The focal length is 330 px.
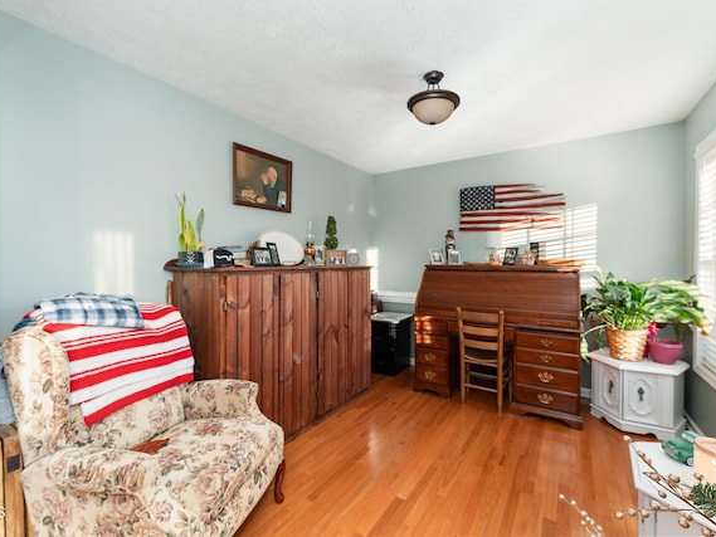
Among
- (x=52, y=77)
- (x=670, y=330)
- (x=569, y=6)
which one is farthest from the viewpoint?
(x=670, y=330)

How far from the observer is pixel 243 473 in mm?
1479

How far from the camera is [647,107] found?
97.4 inches

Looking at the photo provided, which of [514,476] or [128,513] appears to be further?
[514,476]

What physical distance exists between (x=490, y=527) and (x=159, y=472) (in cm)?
155

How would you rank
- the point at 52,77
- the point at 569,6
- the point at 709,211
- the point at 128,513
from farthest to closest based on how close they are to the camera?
the point at 709,211
the point at 52,77
the point at 569,6
the point at 128,513

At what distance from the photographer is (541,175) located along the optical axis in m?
3.31

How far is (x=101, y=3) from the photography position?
5.09 ft

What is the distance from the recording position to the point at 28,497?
1245mm

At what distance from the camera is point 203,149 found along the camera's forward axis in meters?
2.45

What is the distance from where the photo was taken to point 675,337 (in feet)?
9.18

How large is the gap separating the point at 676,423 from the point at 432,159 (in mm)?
3179

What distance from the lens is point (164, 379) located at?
182cm

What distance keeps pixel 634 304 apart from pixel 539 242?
3.37 feet

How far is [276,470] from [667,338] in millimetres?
3283

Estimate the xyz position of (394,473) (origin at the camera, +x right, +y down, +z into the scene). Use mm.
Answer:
(233, 1293, 2065)

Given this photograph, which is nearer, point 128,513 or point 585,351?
point 128,513

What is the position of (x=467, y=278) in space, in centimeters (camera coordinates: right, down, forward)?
(109, 10, 323)

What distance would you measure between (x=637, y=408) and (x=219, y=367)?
10.0 feet

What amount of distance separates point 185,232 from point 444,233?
2.75m

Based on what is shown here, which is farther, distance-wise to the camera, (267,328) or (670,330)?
(670,330)

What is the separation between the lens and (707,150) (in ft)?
7.38

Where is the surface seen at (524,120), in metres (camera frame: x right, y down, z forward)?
(1.38, -1.23, 2.69)
